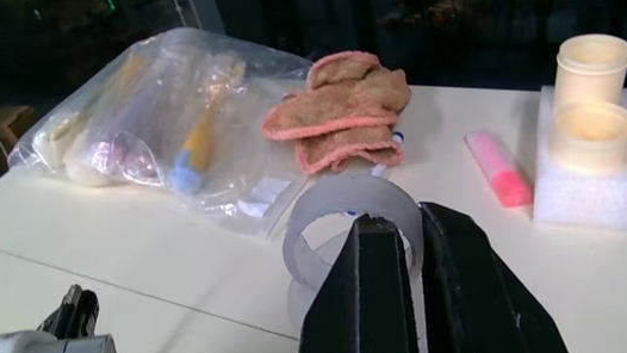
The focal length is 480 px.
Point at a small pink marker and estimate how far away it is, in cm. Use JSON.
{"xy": [507, 181], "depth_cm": 42.7}
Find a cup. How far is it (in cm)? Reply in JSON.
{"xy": [594, 61], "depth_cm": 38.8}
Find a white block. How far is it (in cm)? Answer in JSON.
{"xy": [570, 198], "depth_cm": 37.5}
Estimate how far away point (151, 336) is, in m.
0.39
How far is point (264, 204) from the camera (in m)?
0.47
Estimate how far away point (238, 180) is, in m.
0.50
